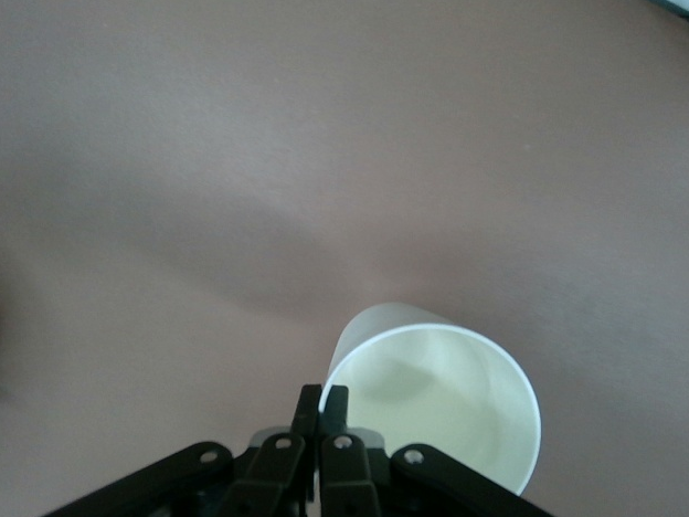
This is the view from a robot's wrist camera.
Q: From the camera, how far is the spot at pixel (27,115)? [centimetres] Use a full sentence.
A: The depth of the spot at pixel (27,115) is 30.3 centimetres.
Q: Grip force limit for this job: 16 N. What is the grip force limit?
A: 16 N
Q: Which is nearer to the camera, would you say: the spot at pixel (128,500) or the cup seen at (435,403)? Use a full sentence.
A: Comparing how far the spot at pixel (128,500) and the cup seen at (435,403) are from the camera, the nearer is the spot at pixel (128,500).
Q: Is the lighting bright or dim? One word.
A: Dim
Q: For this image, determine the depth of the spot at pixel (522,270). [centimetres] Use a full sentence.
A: The spot at pixel (522,270) sits 30.0 centimetres from the camera.
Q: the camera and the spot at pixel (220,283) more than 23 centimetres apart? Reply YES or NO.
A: YES
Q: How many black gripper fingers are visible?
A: Two fingers
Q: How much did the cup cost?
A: Can't tell from the photo
